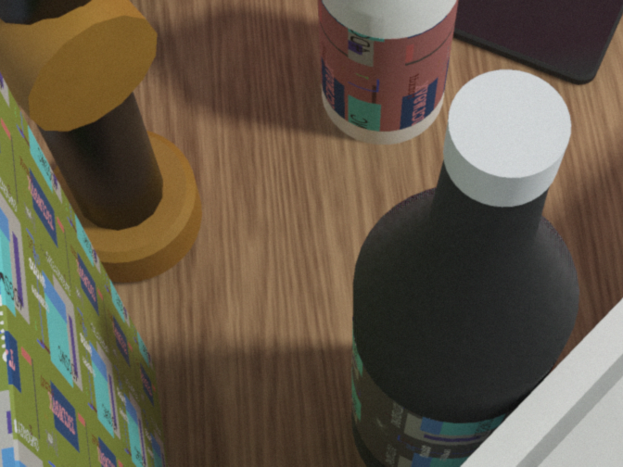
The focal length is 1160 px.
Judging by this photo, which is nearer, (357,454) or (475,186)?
(475,186)

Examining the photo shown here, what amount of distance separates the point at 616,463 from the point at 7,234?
35.3 centimetres

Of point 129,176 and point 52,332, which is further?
point 129,176

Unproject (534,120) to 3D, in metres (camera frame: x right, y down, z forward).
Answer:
(0.055, -0.028, 0.284)

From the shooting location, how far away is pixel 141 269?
0.576 m

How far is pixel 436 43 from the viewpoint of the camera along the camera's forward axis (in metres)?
0.543

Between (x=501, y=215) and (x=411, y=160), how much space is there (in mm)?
318

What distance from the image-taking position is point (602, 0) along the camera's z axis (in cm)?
64.2

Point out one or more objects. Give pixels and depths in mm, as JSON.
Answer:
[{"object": "bottle", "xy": [464, 283], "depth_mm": 340}]

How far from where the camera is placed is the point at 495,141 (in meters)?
0.282

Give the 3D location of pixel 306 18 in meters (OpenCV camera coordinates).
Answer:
(-0.003, -0.121, 0.653)

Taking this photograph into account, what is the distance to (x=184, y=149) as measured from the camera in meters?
0.623

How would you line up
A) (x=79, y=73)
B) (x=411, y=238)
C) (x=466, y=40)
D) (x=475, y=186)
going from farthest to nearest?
(x=466, y=40)
(x=79, y=73)
(x=411, y=238)
(x=475, y=186)

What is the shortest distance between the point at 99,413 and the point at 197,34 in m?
0.315

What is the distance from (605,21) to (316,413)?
0.883 feet

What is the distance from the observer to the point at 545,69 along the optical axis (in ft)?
2.067

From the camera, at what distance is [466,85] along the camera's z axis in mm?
288

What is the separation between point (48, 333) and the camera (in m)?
0.324
